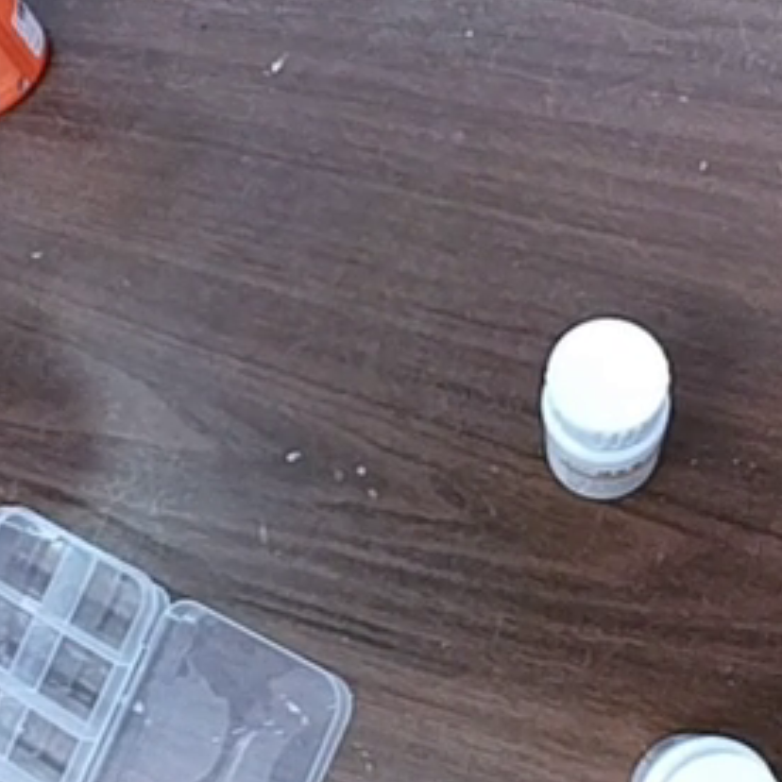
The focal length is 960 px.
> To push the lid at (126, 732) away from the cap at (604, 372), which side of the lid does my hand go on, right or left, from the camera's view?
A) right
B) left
A
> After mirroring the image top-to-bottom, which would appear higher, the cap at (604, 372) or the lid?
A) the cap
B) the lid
B
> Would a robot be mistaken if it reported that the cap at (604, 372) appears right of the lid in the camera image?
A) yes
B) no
B
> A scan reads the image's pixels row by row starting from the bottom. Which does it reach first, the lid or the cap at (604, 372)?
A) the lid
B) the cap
A
